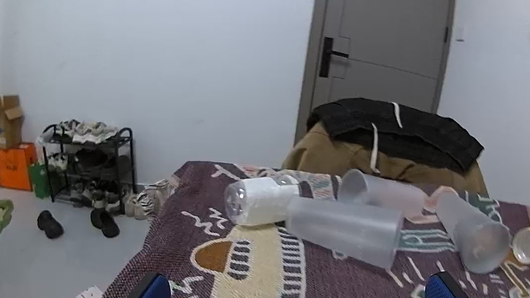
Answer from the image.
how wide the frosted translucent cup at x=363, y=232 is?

Around 6.6 cm across.

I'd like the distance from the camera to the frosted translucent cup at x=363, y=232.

Roughly 37.1 cm from the viewpoint.

